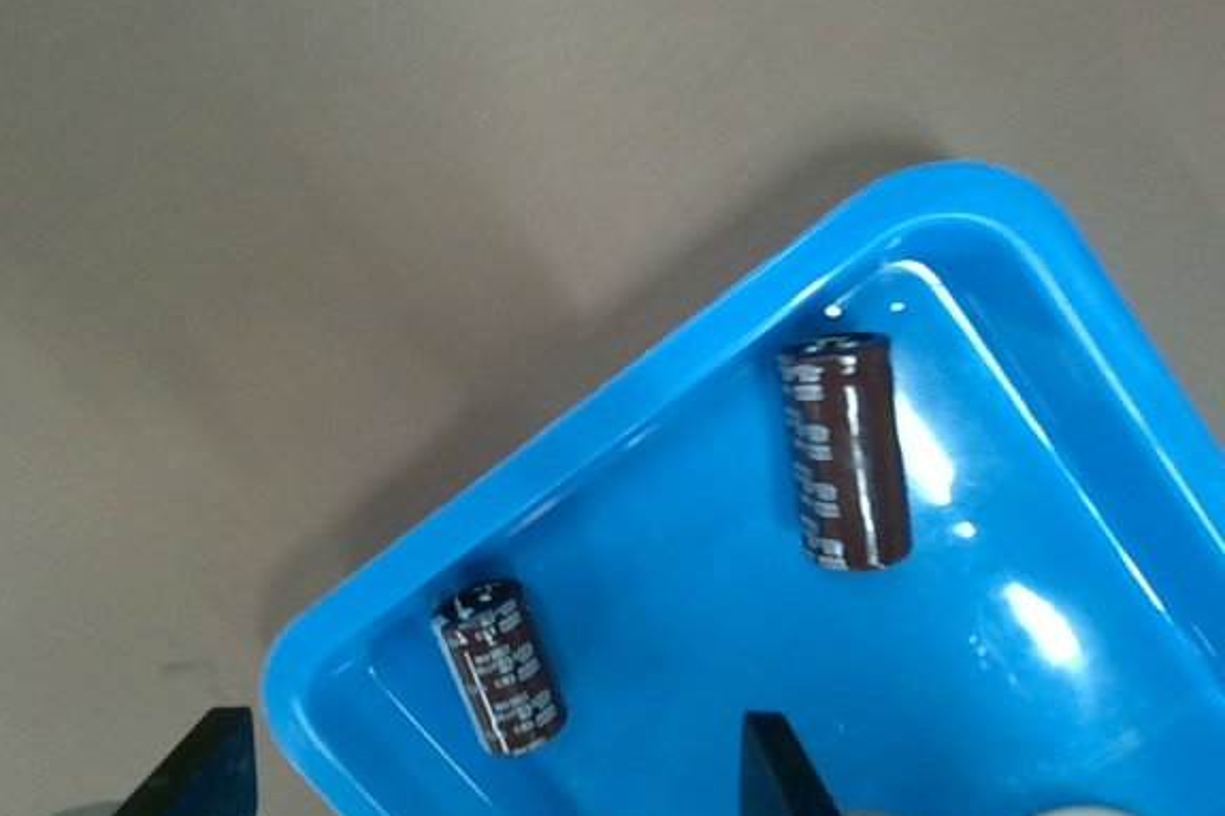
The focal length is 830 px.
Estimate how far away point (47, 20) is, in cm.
23.4
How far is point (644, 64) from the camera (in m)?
0.224
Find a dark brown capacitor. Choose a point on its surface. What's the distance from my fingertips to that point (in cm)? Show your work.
Where the fingertips would meet: pixel (498, 755), depth ≈ 16.4 cm
Dark brown capacitor: pixel (834, 376), depth ≈ 21.1 cm
Ahead = object depth − fingertip depth = 21.1 − 16.4 = 4.7 cm
Right of the fingertips ≈ 8.3 cm
Down from the fingertips ≈ -8.0 cm
Straight-line distance = √(ahead² + right² + down²) = √(4.7² + 8.3² + (-8.0)²) = 12.4 cm
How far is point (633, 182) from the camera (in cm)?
23.2
